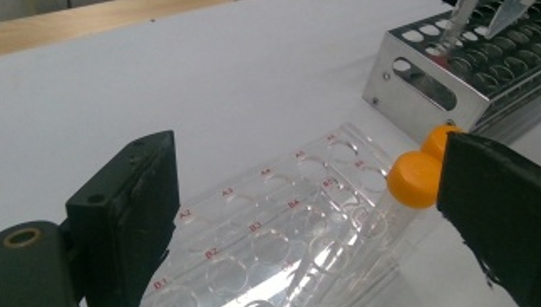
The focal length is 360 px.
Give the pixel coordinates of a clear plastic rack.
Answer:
(267, 255)

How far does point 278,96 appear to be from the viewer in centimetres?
35.0

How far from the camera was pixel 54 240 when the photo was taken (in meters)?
0.062

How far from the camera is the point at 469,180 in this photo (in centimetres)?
8.7

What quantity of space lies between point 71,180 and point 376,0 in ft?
1.478

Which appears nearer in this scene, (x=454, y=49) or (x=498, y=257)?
(x=498, y=257)

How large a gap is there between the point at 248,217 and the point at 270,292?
0.123ft

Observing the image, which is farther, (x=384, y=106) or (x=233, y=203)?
(x=384, y=106)

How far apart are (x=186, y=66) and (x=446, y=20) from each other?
0.825ft

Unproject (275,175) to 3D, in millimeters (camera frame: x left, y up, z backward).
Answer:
(-3, -12, -196)

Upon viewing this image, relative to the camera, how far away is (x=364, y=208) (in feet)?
0.616

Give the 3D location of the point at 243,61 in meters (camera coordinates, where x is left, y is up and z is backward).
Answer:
(0.028, 0.097, -0.380)

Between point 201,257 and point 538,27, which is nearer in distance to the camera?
point 201,257

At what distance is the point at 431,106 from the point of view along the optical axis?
0.981 feet

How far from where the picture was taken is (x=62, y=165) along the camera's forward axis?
0.885 feet

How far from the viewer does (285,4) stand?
47.3cm

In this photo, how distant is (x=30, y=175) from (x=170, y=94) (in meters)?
0.129

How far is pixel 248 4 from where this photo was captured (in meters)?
0.462
